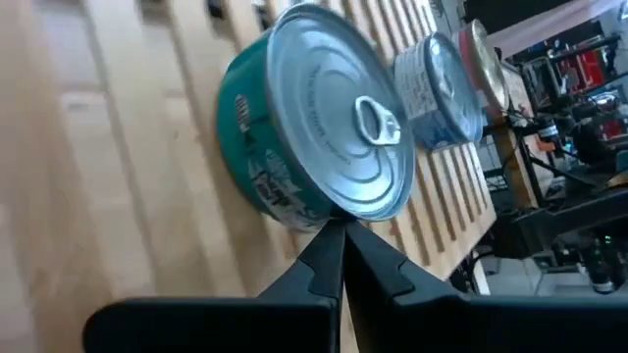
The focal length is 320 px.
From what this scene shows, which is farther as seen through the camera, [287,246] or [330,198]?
[287,246]

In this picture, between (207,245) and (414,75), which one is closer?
(207,245)

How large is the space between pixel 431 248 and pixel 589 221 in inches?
18.33

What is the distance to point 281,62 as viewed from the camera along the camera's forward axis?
3.85 inches

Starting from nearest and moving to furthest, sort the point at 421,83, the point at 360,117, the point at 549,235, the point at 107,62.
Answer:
1. the point at 107,62
2. the point at 360,117
3. the point at 421,83
4. the point at 549,235

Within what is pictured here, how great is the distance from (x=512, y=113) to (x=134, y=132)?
1.72 meters

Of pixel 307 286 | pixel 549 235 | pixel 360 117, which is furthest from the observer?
pixel 549 235

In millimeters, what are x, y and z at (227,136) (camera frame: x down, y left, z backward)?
(-14, 29, -103)

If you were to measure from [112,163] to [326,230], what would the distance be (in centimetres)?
6.0

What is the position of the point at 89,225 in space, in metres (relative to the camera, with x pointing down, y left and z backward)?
(0.011, 0.055, -0.076)

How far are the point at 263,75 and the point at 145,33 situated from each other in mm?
46

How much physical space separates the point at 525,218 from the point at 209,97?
0.56 m

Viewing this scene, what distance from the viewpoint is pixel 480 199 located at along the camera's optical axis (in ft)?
1.01

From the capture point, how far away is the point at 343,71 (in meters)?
0.12

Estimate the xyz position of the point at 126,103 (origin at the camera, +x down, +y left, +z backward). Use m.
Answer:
(-0.021, 0.053, -0.088)

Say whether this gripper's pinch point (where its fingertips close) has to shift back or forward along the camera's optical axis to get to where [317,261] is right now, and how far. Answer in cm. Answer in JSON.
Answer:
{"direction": "back", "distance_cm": 3.7}

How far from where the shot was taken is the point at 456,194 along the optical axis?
10.35 inches

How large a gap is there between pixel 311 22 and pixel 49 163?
0.09 m

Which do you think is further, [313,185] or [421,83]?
[421,83]

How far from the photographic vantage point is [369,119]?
0.12 meters

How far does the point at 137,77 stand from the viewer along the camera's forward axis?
0.304 feet

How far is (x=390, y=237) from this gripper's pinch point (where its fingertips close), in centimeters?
7.4

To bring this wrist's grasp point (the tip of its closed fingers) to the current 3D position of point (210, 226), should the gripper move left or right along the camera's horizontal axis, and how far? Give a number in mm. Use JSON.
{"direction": "left", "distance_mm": 42}

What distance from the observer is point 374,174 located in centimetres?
11.9

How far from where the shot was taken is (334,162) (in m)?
0.10

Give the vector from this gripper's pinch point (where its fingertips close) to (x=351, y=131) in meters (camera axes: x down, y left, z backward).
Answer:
(-0.036, -0.003, -0.005)

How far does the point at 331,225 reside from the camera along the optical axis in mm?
97
